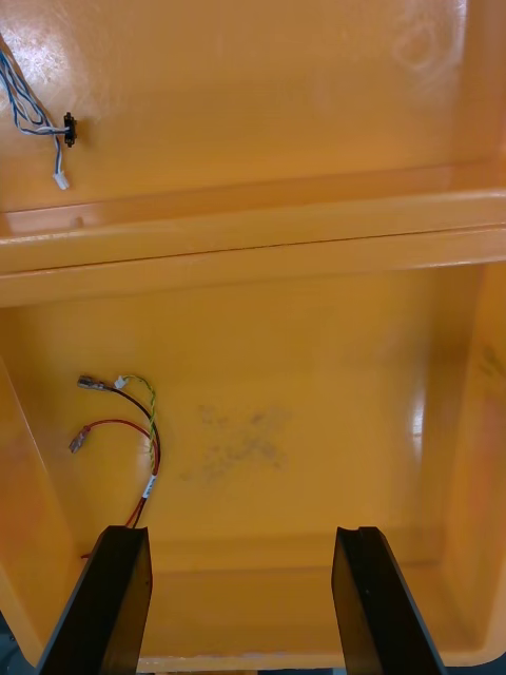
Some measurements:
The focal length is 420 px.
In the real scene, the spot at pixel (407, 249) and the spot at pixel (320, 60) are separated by 10.3 cm, point to point.
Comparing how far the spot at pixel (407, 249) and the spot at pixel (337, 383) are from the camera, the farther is the spot at pixel (337, 383).
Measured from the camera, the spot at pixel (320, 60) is 19.6 cm away.
